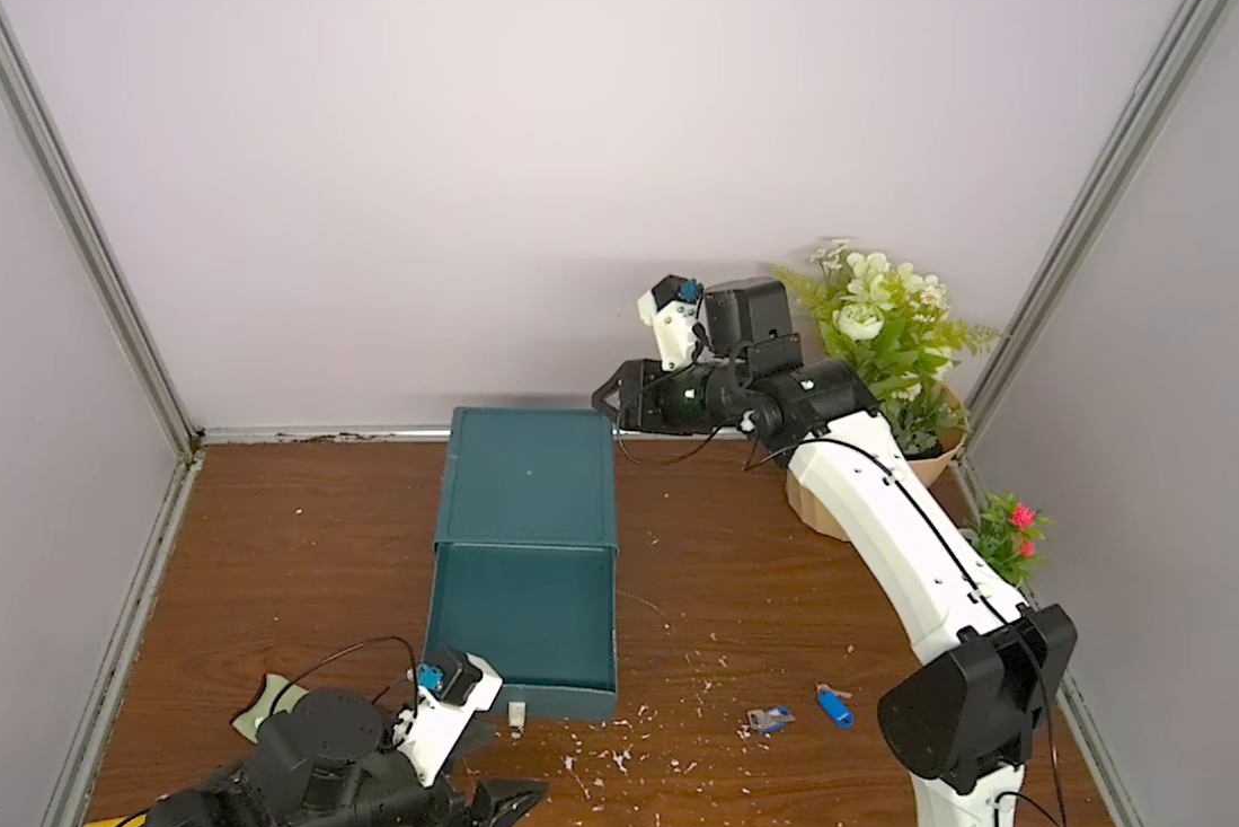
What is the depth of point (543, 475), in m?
0.887
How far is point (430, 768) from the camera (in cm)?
59.1
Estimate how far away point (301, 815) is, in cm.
51.1
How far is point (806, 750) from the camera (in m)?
0.919
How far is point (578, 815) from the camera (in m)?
0.876
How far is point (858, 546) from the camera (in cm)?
59.0
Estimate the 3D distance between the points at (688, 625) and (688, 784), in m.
0.207
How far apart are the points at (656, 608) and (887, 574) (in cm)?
48.3
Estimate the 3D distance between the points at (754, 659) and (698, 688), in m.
0.080
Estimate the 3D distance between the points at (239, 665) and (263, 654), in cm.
3.0
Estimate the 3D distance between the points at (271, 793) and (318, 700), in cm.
6.1
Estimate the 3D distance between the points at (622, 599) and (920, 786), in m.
0.487
